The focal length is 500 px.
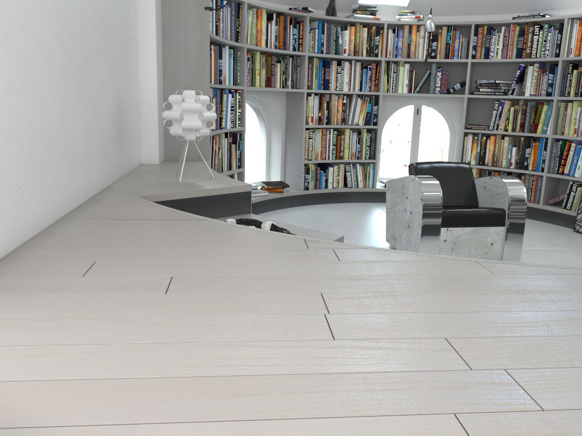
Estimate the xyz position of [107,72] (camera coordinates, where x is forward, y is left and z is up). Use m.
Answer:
(2.69, 0.98, 0.70)

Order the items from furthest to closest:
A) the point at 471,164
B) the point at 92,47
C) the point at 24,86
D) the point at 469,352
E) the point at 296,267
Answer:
the point at 471,164 → the point at 92,47 → the point at 24,86 → the point at 296,267 → the point at 469,352

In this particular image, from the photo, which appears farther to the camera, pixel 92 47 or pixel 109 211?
pixel 92 47

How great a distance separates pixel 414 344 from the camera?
41.7 inches

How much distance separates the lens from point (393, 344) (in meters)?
1.06

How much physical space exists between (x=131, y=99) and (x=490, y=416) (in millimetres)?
2992

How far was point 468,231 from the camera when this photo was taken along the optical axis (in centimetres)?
364

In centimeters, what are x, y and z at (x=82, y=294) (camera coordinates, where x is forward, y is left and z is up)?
(127, 52, -23)

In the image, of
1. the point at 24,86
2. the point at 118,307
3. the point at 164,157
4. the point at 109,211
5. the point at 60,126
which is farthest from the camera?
the point at 164,157

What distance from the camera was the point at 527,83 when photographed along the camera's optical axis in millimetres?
5280

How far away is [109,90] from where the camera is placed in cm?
275

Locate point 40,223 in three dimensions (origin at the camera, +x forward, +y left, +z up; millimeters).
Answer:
(1811, 902, -76)

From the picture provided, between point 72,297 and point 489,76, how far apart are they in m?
5.53

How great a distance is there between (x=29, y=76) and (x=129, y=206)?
72 centimetres

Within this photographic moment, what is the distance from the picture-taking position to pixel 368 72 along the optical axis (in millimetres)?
5694

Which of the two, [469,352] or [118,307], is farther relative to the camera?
[118,307]

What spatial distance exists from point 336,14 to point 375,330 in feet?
16.3

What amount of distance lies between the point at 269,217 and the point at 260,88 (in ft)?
4.19

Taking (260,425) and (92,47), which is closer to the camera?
(260,425)

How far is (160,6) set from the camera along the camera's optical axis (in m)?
3.64

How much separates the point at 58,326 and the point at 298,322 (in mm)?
522

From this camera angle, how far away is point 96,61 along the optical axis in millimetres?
2492

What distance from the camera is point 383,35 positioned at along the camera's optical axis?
5.61 meters
